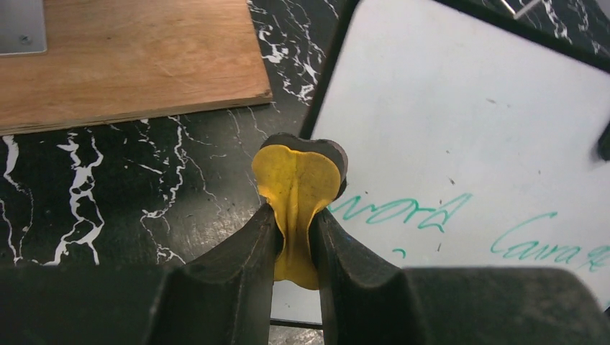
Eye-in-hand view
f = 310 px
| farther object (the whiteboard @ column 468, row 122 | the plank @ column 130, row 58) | The plank. |
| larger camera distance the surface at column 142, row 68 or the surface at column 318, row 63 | The surface at column 318, row 63. |
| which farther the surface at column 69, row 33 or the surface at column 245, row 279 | The surface at column 69, row 33. |
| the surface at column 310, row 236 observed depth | 12 cm. |
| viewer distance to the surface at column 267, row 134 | 28 cm. |
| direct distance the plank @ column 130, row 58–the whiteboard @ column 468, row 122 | 26 cm. |
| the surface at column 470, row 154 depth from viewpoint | 18 cm. |
